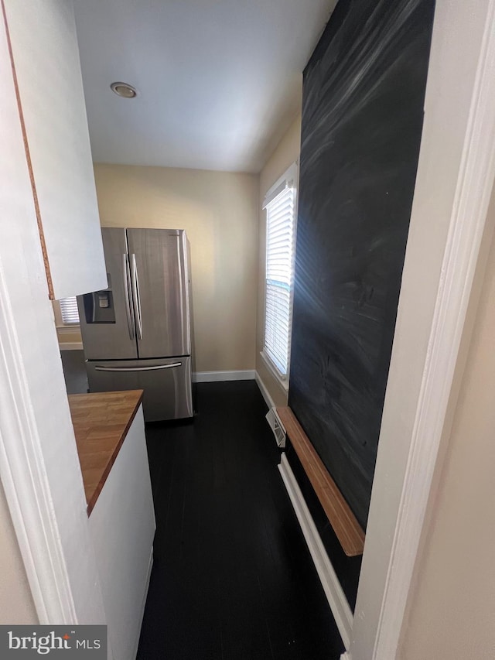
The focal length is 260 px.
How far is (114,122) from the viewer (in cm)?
198

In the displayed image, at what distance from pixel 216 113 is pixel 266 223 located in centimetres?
102

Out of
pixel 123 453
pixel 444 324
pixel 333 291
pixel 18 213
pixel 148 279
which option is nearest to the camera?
pixel 18 213

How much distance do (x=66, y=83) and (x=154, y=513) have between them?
196cm

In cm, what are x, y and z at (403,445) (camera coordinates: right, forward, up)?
(41, 68, -30)

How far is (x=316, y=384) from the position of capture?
1.42 m

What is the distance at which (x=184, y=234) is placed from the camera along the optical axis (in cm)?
234

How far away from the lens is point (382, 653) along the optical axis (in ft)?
2.67

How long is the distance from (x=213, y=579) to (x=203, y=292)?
2.63m

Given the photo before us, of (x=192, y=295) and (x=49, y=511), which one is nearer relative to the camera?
(x=49, y=511)

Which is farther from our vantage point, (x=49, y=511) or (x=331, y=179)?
(x=331, y=179)

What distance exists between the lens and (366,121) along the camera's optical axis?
3.05 feet

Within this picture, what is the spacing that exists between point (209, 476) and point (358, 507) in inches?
49.6

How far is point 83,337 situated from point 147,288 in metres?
0.76

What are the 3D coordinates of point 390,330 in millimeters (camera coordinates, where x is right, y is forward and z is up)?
(455, 819, -2)

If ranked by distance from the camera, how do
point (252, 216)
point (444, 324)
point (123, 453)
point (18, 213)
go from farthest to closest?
point (252, 216) > point (123, 453) > point (444, 324) > point (18, 213)

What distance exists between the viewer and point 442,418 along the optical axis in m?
0.59

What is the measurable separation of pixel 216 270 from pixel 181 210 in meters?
0.78

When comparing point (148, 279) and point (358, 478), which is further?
point (148, 279)

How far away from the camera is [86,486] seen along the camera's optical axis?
2.43 feet

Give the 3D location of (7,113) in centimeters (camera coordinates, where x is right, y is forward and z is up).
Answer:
(-41, 44, 37)

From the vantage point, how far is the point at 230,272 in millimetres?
3244

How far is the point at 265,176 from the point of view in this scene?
2744 mm
